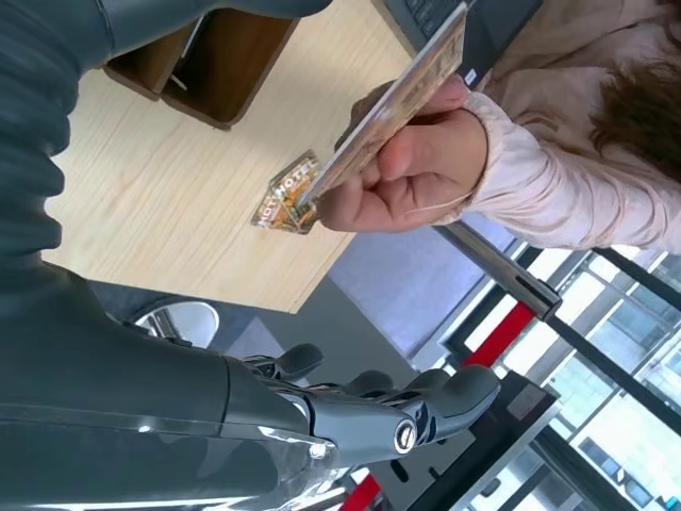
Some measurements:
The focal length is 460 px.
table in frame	Yes
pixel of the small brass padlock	Not in frame
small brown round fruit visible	No
